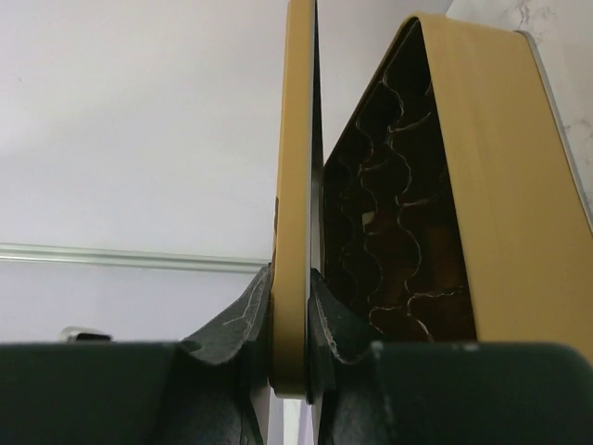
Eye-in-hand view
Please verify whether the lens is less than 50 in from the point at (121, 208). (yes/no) Yes.
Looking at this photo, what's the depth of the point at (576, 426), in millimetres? Estimated at 29 mm.
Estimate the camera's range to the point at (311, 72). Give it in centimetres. It's about 13.9 cm away.
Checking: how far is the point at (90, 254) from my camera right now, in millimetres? Roughly 773 mm from the viewpoint.
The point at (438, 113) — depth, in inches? Roughly 5.7 in.
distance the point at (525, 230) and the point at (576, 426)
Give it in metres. Estimated: 0.119 m.
